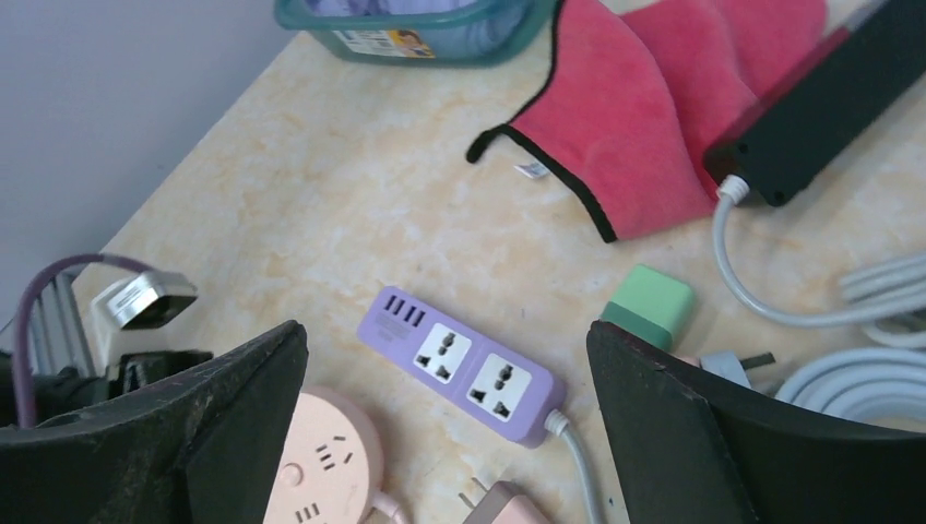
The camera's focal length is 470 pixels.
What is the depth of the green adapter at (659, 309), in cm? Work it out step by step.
Real size ≈ 4.4 cm
Edge pixels: (618, 288), (686, 323)
Size in pixels = sqrt((686 - 618)^2 + (323 - 288)^2) = 76 px
Depth = focal length * real size / size in pixels = 470 * 4.4 / 76 = 27.2 cm
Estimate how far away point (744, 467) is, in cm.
7.0
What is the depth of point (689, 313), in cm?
28.7
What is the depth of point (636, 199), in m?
0.309
